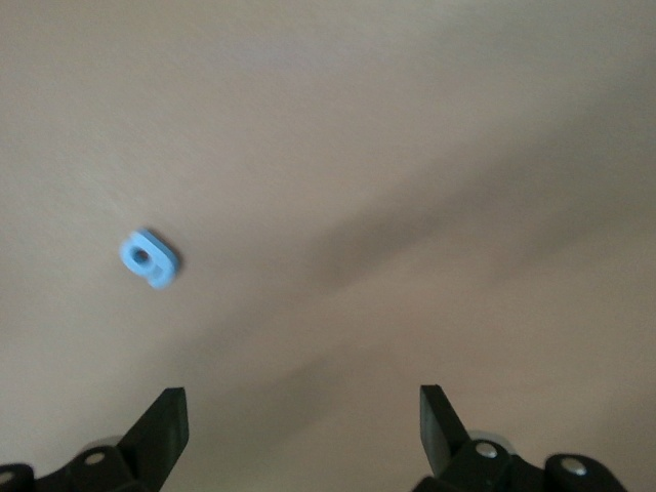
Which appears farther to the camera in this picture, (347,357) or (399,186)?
(347,357)

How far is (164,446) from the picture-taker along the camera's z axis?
0.13 m

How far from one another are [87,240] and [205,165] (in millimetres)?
89

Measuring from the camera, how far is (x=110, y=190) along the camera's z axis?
0.23 metres

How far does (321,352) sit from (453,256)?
0.347 feet

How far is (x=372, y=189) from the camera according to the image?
22.8 cm

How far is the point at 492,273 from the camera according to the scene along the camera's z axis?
245mm

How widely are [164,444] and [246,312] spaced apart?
0.423ft

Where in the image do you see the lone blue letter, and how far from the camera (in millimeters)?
(151, 256), 238 millimeters

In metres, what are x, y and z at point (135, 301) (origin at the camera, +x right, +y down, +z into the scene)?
(-0.125, 0.035, 0.253)

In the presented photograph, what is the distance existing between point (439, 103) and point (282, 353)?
18.1cm

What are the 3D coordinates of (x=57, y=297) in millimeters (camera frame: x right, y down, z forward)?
(-176, 32, 253)

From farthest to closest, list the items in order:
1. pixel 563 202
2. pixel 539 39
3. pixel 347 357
pixel 347 357 → pixel 563 202 → pixel 539 39

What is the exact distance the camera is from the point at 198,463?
0.979 ft

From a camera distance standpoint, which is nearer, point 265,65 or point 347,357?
point 265,65

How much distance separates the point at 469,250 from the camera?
24.0cm

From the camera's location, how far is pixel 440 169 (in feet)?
0.73

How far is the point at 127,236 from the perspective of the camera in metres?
0.24
